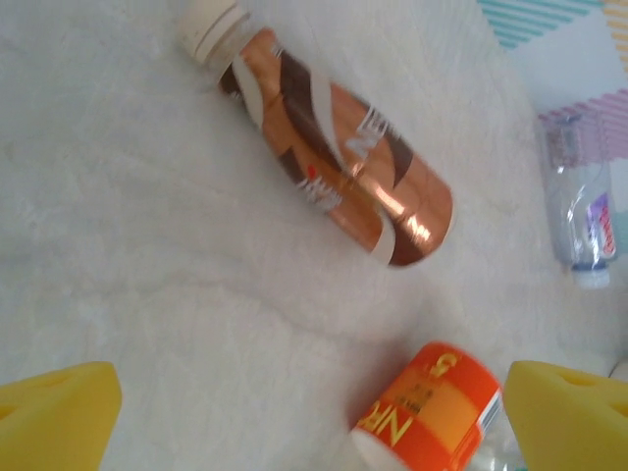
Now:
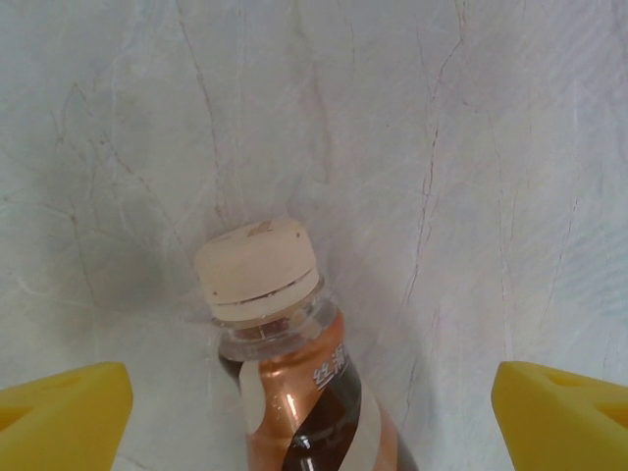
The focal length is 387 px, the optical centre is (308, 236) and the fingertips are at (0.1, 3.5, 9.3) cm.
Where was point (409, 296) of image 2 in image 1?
[320, 48]
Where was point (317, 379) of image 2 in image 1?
[273, 52]
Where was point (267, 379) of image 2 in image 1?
[247, 60]
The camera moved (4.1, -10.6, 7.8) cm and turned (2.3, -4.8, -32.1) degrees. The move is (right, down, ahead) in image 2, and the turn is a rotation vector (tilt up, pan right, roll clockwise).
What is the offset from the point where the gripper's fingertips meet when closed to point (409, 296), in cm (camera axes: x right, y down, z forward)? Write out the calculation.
Same point in image 1: (320, 48)
Lens distortion: small
With the camera's turn undone = (320, 48) rotated by (-2.3, 4.8, 32.1) degrees = (445, 107)
Parallax in y = 107 - 296 = -189 px
Pixels from centre = 107 - 236 = -129 px
Depth = (focal length × move down - pixels from centre × move ahead) / parallax = (387 × (-10.6) - (-129) × 7.8) / (-189) = (-4102.2 - (-1006.2)) / (-189) = -3096 / (-189) = 16.4 cm
Right of the camera = (x - centre x) × depth / focal length = (409 - 308) × 16.4 / 387 = 4.3 cm
Down from the camera = (y - centre y) × depth / focal length = (296 - 236) × 16.4 / 387 = 2.5 cm
From the fingertips = (right, down, depth) - fingertips = (4.3, 2.5, 16.4) - (0.1, 3.5, 9.3) = (4.2, -1.0, 7.1) cm
Between the fingers? no
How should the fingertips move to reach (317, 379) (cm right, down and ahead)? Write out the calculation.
Same point in image 1: (273, 52)
Lens distortion: small
With the camera's turn undone = (273, 52) rotated by (-2.3, 4.8, 32.1) degrees = (402, 87)
Parallax in y = 87 - 379 = -292 px
Pixels from centre = 87 - 236 = -149 px
Depth = (focal length × move down - pixels from centre × move ahead) / parallax = (387 × (-10.6) - (-149) × 7.8) / (-292) = (-4102.2 - (-1162.2)) / (-292) = -2940 / (-292) = 10.1 cm
Right of the camera = (x - centre x) × depth / focal length = (317 - 308) × 10.1 / 387 = 0.2 cm
Down from the camera = (y - centre y) × depth / focal length = (379 - 236) × 10.1 / 387 = 3.7 cm
From the fingertips = (right, down, depth) - fingertips = (0.2, 3.7, 10.1) - (0.1, 3.5, 9.3) = (0.1, 0.2, 0.8) cm
Between the fingers? maybe
